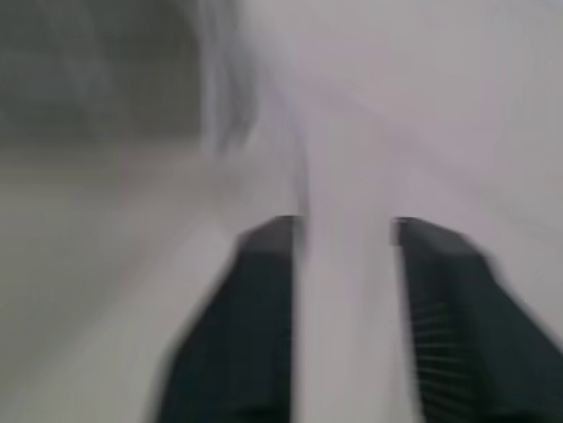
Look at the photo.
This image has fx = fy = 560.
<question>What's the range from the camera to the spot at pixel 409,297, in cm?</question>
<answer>9.1 centimeters from the camera.</answer>
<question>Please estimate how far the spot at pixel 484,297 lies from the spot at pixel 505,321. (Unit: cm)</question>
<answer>approx 0.4 centimeters</answer>
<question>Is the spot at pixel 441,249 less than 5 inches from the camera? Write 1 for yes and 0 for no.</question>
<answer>1</answer>
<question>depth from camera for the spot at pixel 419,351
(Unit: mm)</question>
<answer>I'd say 84 millimeters.</answer>
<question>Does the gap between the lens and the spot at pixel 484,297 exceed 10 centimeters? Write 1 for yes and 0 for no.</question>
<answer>0</answer>
